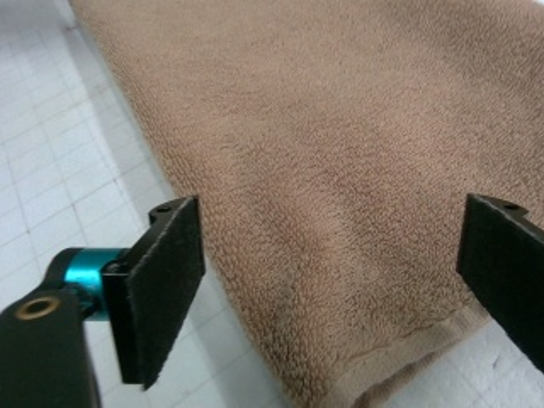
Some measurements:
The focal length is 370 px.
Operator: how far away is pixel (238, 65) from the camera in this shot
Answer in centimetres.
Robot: Roughly 21.3 cm from the viewpoint.
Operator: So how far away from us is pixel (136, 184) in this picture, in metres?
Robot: The depth is 0.192 m.
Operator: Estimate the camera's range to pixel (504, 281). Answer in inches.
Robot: I'd estimate 3.1 in.
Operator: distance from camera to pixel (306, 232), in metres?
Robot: It's 0.143 m away.
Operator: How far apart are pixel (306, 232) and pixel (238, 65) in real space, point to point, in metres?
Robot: approx 0.119 m
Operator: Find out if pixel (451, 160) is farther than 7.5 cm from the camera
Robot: yes
